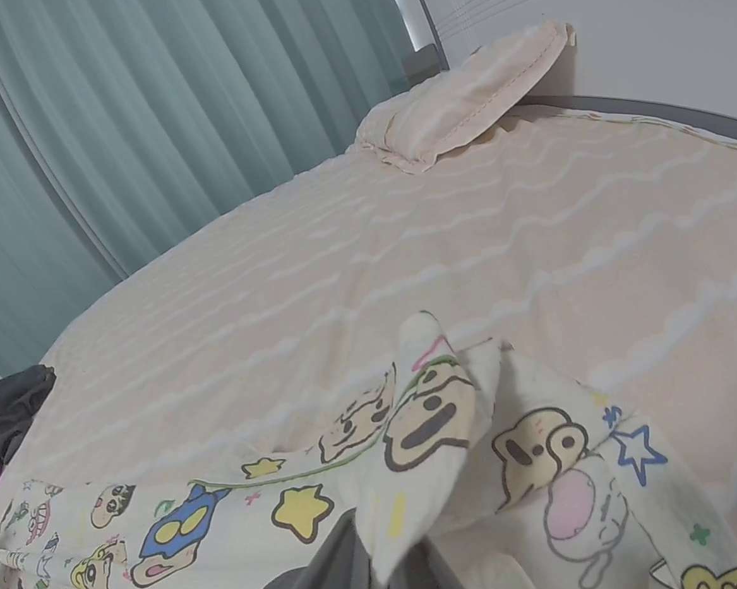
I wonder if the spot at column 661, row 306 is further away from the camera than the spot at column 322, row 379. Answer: no
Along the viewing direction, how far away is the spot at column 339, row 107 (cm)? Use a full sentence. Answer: From the viewpoint of this photo, the spot at column 339, row 107 is 139.3 centimeters away.
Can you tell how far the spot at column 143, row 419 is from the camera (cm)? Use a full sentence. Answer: The spot at column 143, row 419 is at a depth of 27.5 centimeters.
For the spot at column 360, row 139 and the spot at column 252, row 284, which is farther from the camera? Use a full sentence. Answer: From the camera's viewpoint, the farther of the spot at column 360, row 139 and the spot at column 252, row 284 is the spot at column 360, row 139.
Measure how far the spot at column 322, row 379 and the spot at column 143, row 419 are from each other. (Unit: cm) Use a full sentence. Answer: Measured in 3D, the distance from the spot at column 322, row 379 to the spot at column 143, row 419 is 21.5 centimeters.
